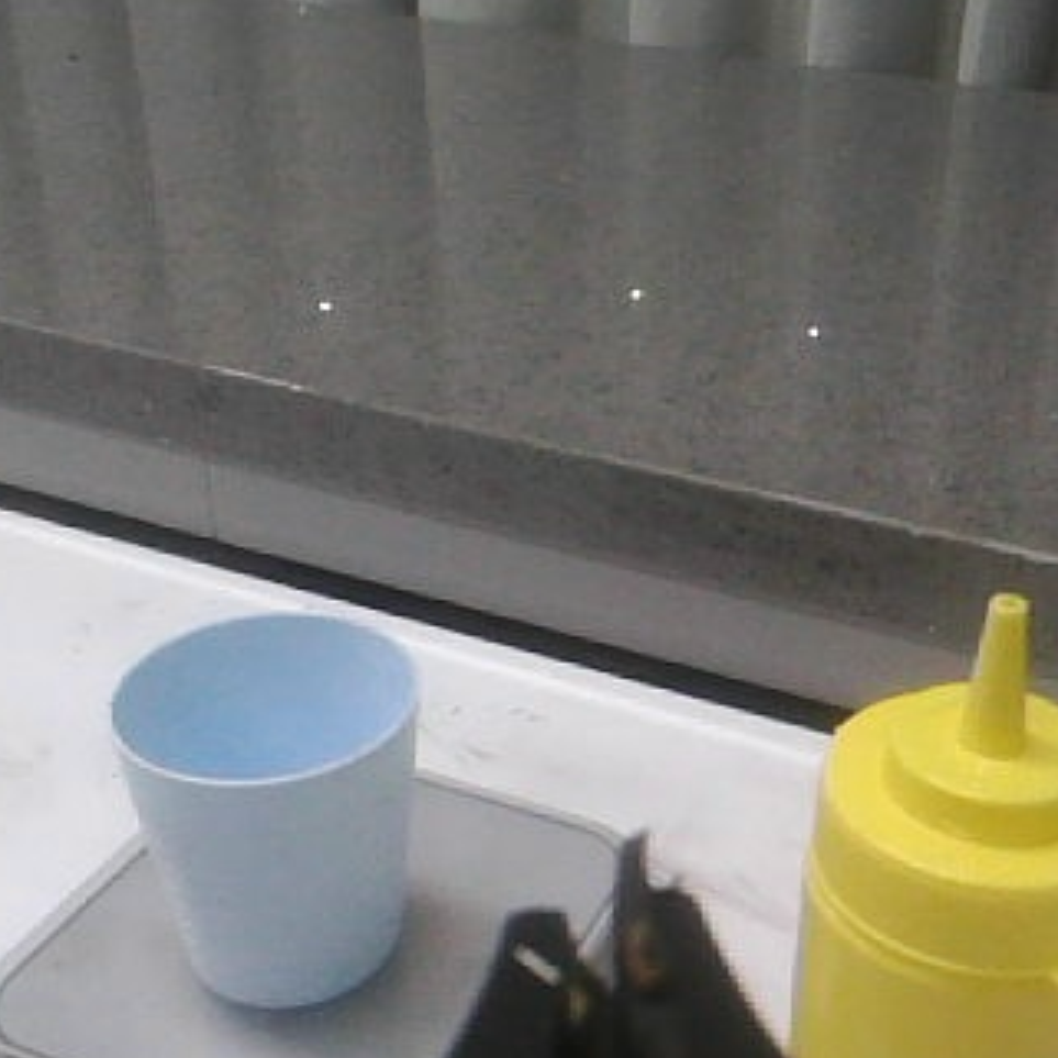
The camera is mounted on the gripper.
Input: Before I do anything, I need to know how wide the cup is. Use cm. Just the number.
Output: 6
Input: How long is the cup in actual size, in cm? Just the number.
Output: 10
